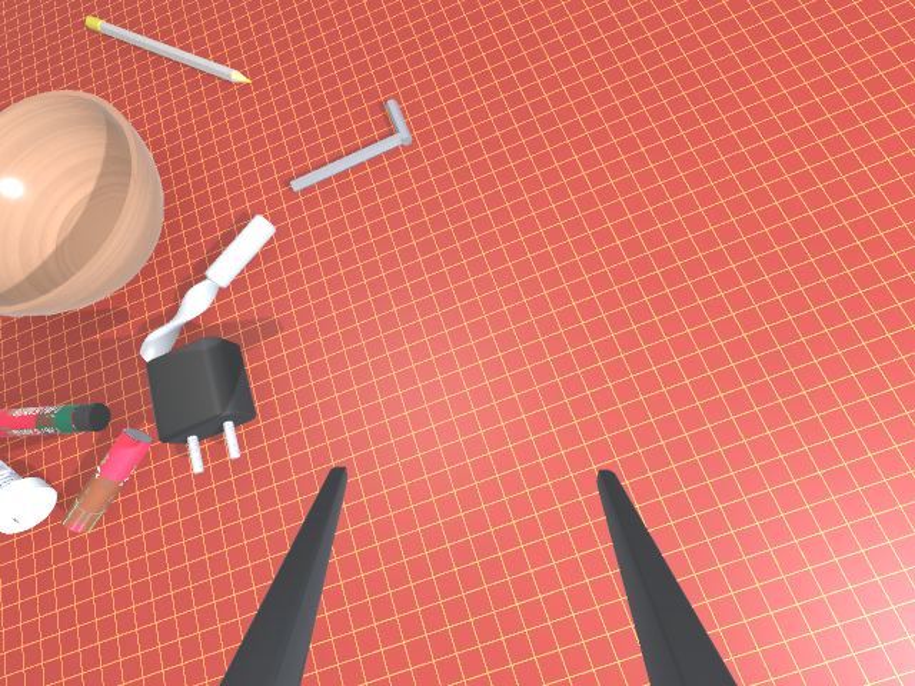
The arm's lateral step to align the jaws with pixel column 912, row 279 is 187mm to the right.
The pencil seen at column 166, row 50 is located 337mm from the end effector's fingertips.
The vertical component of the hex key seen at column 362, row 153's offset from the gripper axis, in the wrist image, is 36mm up.
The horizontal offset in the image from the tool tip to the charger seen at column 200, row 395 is 120mm to the left.
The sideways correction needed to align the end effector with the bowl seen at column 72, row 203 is 232mm to the left.
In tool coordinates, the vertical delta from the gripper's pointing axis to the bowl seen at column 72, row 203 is 6mm up.
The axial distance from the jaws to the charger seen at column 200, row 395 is 93mm.
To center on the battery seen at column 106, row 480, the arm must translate left.
